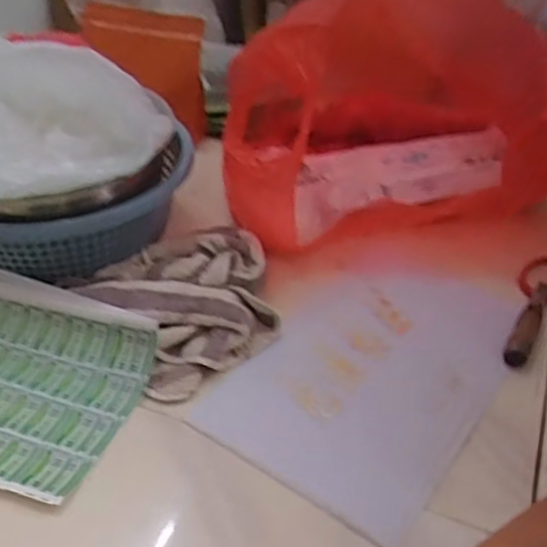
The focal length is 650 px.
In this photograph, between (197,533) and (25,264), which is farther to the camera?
(25,264)

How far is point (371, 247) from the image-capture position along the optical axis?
2.516 ft

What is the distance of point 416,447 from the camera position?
563 millimetres

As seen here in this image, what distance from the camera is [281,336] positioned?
666mm

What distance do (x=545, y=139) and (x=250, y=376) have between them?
0.416 metres

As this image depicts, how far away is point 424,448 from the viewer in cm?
56.2

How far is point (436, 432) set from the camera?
0.577m

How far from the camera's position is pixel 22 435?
1.833 ft

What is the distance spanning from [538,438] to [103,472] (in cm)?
37.6

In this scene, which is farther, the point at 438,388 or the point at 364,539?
the point at 438,388

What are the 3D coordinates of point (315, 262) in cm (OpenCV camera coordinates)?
(4.9, -1.3, 76.0)

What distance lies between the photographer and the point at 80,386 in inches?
24.04

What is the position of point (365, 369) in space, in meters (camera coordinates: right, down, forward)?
(0.090, 0.095, 0.643)

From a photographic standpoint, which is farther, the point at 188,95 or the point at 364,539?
the point at 188,95

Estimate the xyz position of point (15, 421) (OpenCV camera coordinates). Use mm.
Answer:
(-230, 132, 572)

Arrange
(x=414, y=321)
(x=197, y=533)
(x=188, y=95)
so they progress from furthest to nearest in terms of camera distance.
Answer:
1. (x=188, y=95)
2. (x=414, y=321)
3. (x=197, y=533)

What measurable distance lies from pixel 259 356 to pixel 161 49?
22.88 inches

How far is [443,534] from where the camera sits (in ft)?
1.649

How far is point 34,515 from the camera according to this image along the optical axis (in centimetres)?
49.6

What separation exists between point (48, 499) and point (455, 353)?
40.6 cm

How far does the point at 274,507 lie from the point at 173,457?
9.5 cm

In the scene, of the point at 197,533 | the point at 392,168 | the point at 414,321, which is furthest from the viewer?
the point at 392,168

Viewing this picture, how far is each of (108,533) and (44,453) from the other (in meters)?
0.102
